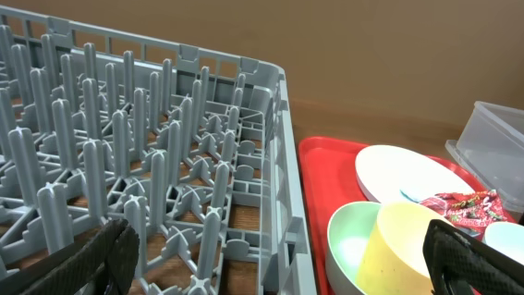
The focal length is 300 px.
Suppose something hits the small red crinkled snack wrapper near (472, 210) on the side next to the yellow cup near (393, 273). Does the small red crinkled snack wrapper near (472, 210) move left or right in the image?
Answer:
Right.
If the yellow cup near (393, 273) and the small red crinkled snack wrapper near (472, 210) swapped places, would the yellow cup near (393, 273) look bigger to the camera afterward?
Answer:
No.
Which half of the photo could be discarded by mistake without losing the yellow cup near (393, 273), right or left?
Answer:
Left.
